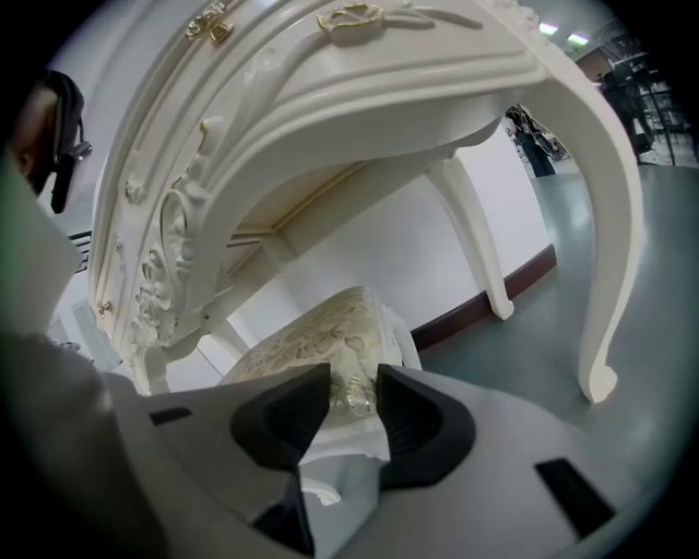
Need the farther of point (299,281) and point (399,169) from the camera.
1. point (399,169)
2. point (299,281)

2. point (299,281)

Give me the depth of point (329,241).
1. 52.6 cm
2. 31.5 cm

1. 52.6 cm

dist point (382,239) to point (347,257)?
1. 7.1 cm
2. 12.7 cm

2. 12.7 cm

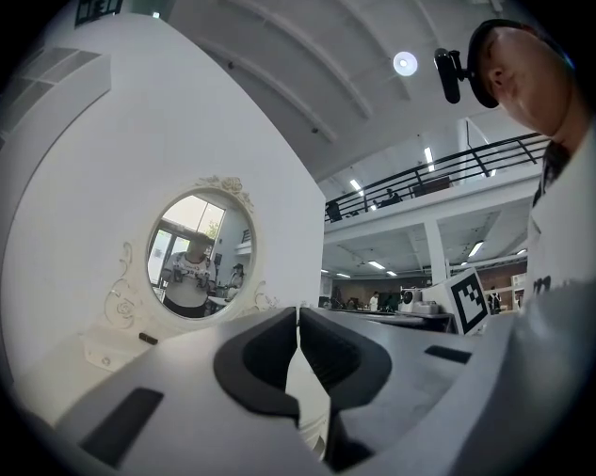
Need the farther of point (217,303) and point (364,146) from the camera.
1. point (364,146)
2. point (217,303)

1. point (364,146)

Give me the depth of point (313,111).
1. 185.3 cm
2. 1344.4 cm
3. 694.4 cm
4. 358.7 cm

4. 358.7 cm

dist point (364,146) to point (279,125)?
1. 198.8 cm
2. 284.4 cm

2. 284.4 cm

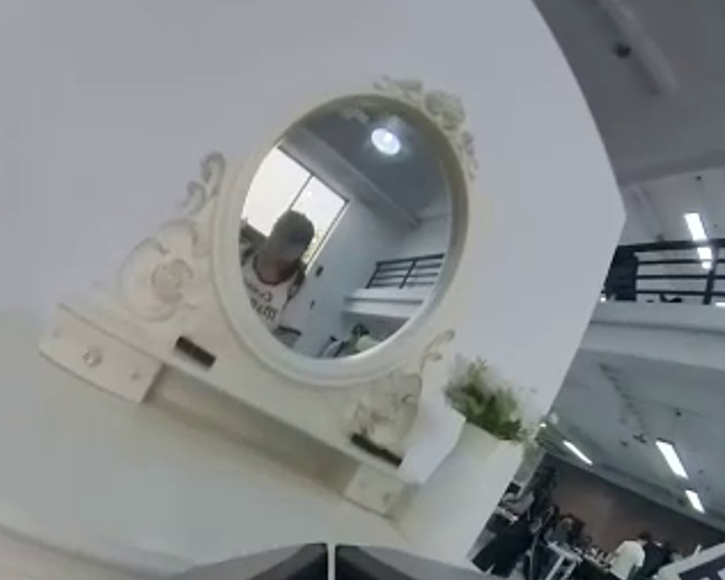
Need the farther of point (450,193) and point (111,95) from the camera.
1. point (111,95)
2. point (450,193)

2. point (450,193)

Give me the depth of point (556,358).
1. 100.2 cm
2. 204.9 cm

1. 100.2 cm

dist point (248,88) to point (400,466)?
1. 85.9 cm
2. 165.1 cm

1. 85.9 cm

